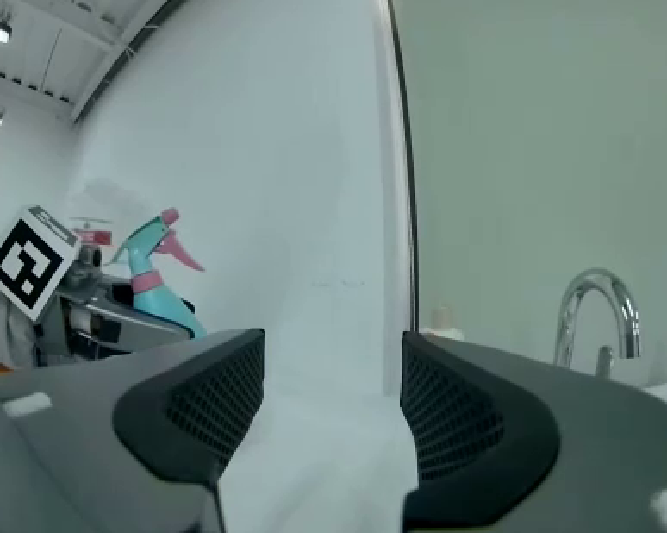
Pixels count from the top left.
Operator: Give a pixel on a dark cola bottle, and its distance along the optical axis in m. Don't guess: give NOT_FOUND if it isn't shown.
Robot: NOT_FOUND
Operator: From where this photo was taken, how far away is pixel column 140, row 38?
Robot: about 1.279 m
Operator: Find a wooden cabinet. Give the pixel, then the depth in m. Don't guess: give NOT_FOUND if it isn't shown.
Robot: NOT_FOUND
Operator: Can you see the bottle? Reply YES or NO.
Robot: YES
